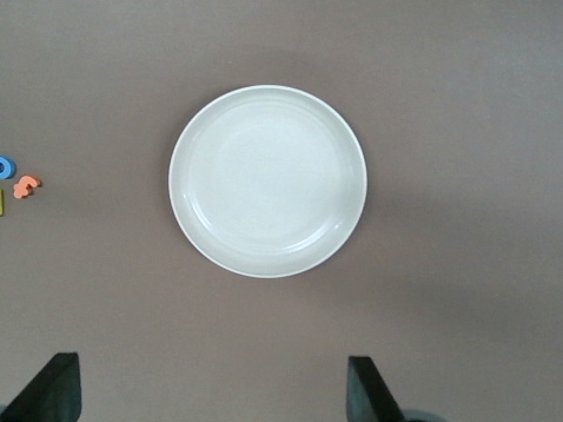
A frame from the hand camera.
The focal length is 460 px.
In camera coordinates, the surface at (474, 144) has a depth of 48 centimeters.
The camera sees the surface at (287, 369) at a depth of 55 centimeters.
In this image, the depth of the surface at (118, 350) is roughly 54 centimeters.
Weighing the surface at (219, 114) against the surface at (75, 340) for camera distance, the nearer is the surface at (219, 114).
